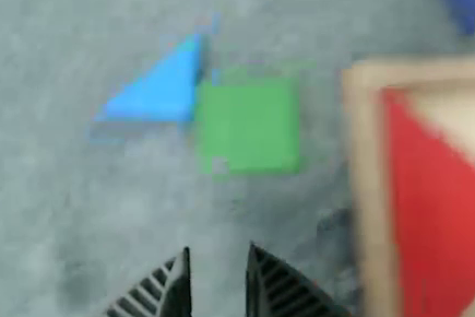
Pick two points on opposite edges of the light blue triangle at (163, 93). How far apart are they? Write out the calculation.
Real size: about 2.0 cm
Edges: (146, 71), (185, 122)
Size in pixels = sqrt((185 - 146)^2 + (122 - 71)^2) = 64 px
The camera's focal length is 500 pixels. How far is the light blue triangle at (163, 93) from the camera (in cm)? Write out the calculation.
Depth = focal length * real size / size in pixels = 500 * 2.0 / 64 = 15.6 cm
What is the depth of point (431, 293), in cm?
14.0
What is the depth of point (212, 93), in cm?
15.3
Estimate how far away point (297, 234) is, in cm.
15.8
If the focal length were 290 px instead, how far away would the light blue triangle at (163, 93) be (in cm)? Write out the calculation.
Depth = focal length * real size / size in pixels = 290 * 2.0 / 64 = 9.1 cm
